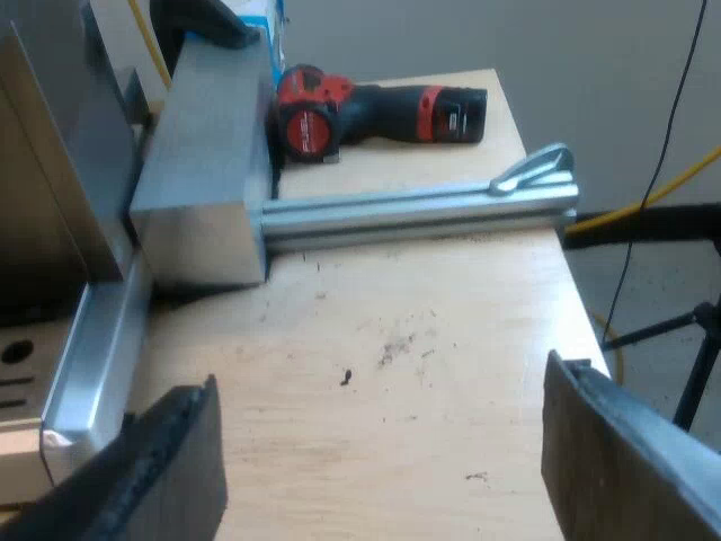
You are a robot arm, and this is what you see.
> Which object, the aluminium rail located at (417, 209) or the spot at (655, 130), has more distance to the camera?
spot at (655, 130)
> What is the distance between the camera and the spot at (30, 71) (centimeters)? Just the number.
36
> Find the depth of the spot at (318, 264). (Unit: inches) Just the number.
21
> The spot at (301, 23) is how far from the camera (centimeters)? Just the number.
125
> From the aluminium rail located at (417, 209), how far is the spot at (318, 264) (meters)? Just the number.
0.09
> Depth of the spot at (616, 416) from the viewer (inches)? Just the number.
4
